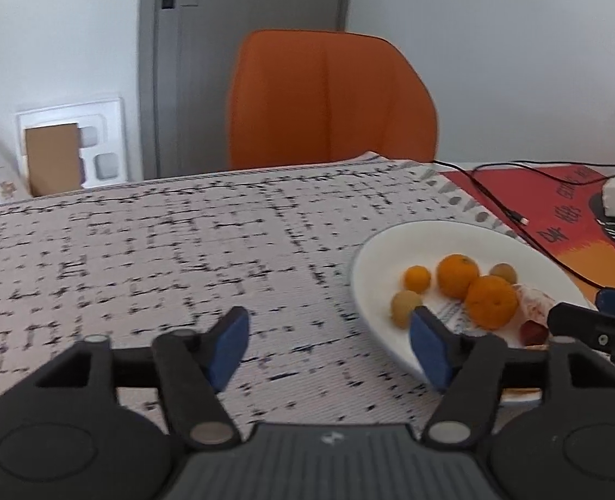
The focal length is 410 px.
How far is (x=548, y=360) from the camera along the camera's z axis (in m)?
0.079

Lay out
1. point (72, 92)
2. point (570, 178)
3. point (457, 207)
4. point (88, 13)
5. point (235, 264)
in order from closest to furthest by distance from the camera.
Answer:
point (235, 264)
point (457, 207)
point (570, 178)
point (88, 13)
point (72, 92)

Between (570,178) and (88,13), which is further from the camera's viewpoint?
(88,13)

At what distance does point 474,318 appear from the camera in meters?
0.295

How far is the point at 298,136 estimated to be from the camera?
2.466 feet

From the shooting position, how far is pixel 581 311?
170 mm

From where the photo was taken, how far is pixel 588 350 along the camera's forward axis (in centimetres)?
7.9

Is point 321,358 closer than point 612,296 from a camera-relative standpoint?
No

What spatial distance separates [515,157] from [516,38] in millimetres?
323

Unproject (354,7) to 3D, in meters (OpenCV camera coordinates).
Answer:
(0.191, -1.028, 1.493)

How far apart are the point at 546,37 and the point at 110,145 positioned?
5.132ft

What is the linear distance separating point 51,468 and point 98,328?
0.804 feet

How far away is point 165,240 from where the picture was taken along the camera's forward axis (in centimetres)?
36.2

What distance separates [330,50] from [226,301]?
2.140ft

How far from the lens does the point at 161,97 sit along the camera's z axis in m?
1.467

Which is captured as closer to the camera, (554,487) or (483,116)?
(554,487)

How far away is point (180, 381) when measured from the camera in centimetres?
7.7

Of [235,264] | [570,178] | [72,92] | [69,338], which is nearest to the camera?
[69,338]

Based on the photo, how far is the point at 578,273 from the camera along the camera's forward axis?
38.9 cm

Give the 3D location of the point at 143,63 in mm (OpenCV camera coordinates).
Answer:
(-651, -708, 1360)

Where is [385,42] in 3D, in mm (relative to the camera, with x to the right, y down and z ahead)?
(169, -460, 803)

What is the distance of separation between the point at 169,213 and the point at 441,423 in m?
0.388

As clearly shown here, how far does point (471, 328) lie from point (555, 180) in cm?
48.4
